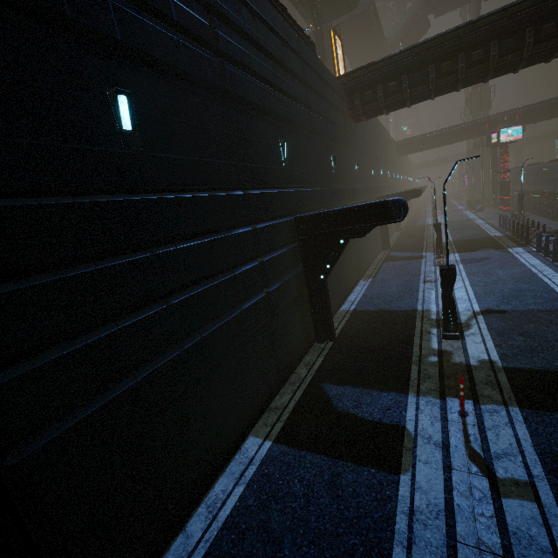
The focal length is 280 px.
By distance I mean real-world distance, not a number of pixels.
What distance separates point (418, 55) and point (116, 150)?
1756cm

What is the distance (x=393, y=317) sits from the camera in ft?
38.9

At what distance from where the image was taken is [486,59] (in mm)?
14141

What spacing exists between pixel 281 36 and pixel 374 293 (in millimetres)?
11978

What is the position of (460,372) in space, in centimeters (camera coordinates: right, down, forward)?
(501, 258, 769)

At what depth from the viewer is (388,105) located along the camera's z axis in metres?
17.0

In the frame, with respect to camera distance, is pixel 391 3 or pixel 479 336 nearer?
pixel 479 336

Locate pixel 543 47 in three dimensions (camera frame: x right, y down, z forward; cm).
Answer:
(1264, -1106, 1333)

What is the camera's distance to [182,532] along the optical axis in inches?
198

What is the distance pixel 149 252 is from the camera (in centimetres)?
484

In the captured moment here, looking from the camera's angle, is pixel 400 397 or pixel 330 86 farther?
pixel 330 86

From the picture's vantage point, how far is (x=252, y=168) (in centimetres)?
812

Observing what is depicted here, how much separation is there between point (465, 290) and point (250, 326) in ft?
37.0

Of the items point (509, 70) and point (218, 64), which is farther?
point (509, 70)

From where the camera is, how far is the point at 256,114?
27.9 feet

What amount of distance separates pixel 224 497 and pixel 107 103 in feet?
24.4

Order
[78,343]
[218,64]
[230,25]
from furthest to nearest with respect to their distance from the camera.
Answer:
[230,25] → [218,64] → [78,343]

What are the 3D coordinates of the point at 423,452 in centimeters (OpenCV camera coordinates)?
(292, 350, 564)

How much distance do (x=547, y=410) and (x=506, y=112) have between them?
46012 millimetres

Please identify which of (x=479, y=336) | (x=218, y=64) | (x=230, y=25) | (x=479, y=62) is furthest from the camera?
(x=479, y=62)

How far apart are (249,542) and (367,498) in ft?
7.05

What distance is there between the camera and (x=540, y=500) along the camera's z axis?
4.45 m

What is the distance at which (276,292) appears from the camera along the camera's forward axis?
8.52 metres
